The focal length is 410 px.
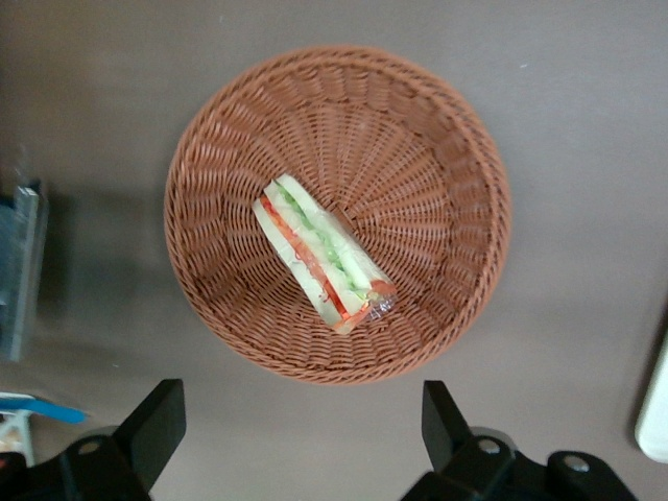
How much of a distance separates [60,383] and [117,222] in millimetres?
215

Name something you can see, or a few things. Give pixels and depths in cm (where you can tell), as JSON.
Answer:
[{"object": "round reddish-brown basket", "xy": [438, 158], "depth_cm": 35.9}, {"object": "sandwich", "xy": [325, 255], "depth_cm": 30.6}, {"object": "tray", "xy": [654, 408]}]

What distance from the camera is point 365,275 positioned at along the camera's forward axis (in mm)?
292

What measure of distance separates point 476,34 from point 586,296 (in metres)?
0.273

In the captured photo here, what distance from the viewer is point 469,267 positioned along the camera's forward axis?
361 mm

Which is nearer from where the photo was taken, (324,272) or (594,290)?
(324,272)

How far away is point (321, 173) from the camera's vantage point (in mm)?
369

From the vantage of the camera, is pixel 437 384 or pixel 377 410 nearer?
pixel 437 384

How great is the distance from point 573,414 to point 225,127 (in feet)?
1.530

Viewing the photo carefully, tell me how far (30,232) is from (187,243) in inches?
4.72

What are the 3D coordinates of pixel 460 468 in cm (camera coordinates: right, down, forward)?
(3.0, 5.1, 9.6)

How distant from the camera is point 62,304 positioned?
0.437 metres

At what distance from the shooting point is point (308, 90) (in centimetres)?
33.7

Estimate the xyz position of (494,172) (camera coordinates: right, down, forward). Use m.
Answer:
(0.125, -0.066, 0.320)

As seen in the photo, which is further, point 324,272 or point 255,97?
point 255,97

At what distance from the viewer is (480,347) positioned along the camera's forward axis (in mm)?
427

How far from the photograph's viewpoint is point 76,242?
416mm

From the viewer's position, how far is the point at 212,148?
0.345m
